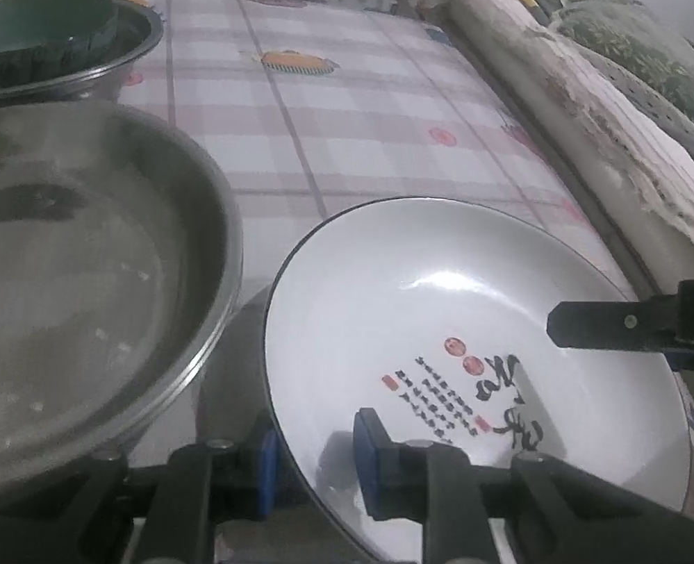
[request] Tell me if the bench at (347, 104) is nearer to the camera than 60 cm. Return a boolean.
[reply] True
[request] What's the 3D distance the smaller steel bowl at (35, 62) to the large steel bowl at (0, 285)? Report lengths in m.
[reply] ~0.125 m
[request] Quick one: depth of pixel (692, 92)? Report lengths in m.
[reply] ~0.473 m
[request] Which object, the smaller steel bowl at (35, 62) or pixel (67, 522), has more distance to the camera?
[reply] The smaller steel bowl at (35, 62)
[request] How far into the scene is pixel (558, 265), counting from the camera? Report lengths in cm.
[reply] ~22.5 cm
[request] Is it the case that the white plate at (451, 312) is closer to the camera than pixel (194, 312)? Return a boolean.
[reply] False
